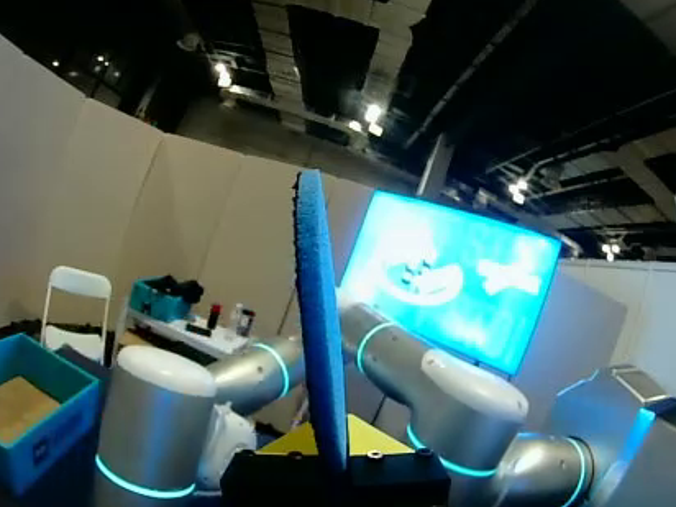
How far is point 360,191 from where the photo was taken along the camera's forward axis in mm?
2271

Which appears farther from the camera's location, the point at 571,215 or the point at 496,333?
the point at 571,215

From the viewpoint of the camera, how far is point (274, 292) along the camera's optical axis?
2.325m

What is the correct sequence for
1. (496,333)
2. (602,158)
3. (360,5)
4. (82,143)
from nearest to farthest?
(496,333) < (82,143) < (360,5) < (602,158)

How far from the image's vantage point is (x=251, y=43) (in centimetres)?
492.8

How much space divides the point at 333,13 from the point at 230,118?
13.349ft

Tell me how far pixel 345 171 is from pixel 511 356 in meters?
6.100

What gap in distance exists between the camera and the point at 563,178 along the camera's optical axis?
5.190 metres

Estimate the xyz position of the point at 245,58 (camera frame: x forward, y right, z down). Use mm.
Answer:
(5396, -1647, -3551)

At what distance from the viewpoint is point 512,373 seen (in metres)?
1.350

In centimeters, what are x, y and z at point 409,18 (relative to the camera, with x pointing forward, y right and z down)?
(344.8, 84.9, -286.8)

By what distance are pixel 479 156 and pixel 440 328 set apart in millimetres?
5091

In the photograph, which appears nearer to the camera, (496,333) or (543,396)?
(496,333)

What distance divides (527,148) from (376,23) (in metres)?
3.120

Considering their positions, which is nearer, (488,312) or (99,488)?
(99,488)

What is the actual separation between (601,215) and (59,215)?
799.4 cm

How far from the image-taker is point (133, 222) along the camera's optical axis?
2.526 metres

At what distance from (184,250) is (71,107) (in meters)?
1.443

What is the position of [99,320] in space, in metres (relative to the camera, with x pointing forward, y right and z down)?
(2.454, -2.075, 0.537)

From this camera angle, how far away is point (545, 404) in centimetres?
205.0

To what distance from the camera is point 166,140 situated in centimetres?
256.0

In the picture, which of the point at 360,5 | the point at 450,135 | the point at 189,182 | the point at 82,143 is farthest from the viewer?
the point at 450,135

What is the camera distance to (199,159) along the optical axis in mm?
2526
